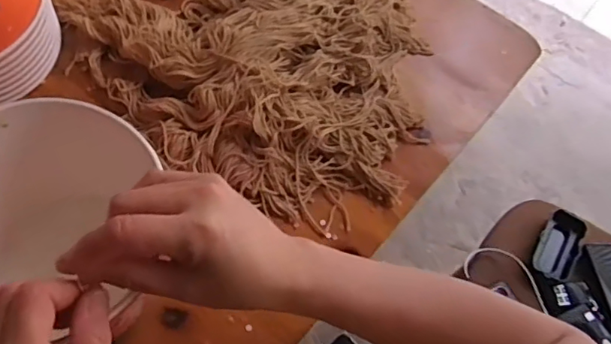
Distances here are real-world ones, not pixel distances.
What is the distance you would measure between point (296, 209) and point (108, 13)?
27.6 cm

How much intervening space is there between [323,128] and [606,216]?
1.173 metres

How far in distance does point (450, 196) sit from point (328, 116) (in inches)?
34.13

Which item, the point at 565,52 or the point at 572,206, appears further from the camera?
the point at 565,52

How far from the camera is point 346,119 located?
518 mm

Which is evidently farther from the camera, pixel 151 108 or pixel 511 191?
pixel 511 191

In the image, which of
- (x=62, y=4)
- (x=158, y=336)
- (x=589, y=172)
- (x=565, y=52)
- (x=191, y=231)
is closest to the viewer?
(x=191, y=231)

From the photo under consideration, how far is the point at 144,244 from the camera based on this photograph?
0.265 metres

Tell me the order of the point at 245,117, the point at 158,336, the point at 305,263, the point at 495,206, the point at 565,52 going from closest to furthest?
the point at 305,263
the point at 158,336
the point at 245,117
the point at 495,206
the point at 565,52

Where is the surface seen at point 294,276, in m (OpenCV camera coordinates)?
(-0.008, 0.062, 0.322)

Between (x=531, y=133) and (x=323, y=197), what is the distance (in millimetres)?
1047

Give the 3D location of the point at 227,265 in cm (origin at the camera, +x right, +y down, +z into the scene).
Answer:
(-4.2, 5.0, 28.4)

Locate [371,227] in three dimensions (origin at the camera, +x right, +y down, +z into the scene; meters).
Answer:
(0.056, 0.050, 0.492)

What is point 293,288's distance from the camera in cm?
32.0

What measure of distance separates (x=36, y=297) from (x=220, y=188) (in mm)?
110

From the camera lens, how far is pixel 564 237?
841mm

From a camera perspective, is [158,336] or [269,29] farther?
[269,29]

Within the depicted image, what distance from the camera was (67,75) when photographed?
51.2cm

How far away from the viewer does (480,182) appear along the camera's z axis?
132.7cm

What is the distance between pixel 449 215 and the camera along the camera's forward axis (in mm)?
1292

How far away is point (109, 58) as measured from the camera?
52.4 cm

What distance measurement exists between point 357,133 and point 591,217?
1125 mm

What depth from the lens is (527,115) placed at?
1.395 m
